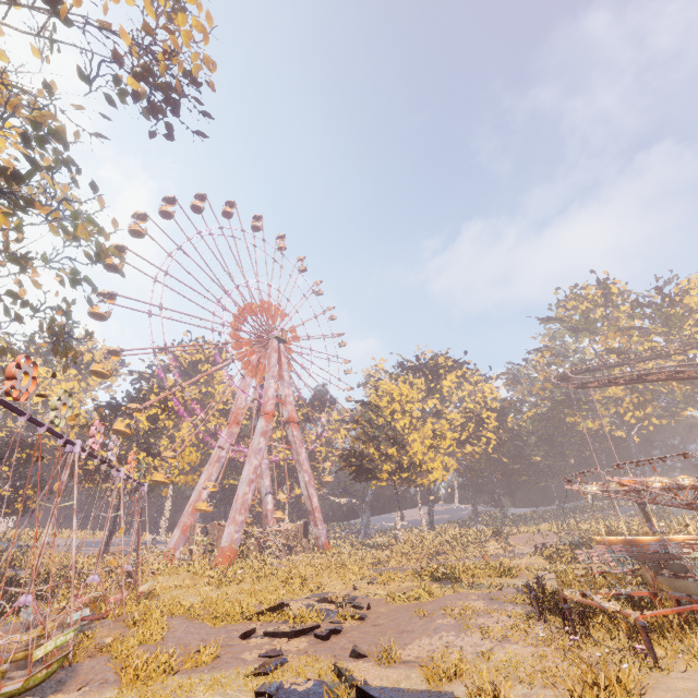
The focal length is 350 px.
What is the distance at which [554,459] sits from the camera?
64.6 metres

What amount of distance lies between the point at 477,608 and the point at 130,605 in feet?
54.7

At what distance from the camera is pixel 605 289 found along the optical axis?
65125 millimetres

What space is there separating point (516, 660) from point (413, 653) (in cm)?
279

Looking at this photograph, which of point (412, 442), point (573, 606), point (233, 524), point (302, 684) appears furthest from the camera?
point (412, 442)

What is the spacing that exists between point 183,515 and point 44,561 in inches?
580

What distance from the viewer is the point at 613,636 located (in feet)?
28.9

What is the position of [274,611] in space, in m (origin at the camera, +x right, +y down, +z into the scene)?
(-2.95, 10.36, 13.79)

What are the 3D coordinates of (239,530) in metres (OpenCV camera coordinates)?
(-10.09, 16.72, 32.12)

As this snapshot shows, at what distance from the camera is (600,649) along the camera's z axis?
8008 millimetres

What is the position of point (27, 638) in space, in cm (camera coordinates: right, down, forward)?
(-979, 882, 1063)

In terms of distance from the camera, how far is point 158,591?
66.6ft

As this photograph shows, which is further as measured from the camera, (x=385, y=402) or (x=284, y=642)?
(x=385, y=402)

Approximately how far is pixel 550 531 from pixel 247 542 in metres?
36.7

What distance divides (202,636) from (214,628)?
1.01 meters

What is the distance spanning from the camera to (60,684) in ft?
29.7

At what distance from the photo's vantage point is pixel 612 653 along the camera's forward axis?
297 inches

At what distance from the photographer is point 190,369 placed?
6944 cm

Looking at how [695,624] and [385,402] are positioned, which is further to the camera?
[385,402]

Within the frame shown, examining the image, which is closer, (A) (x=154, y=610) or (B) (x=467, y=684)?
(B) (x=467, y=684)

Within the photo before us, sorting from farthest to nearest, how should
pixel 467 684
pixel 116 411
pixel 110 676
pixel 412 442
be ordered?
1. pixel 116 411
2. pixel 412 442
3. pixel 110 676
4. pixel 467 684

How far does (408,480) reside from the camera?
1722 inches

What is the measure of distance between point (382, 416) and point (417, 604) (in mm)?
27876
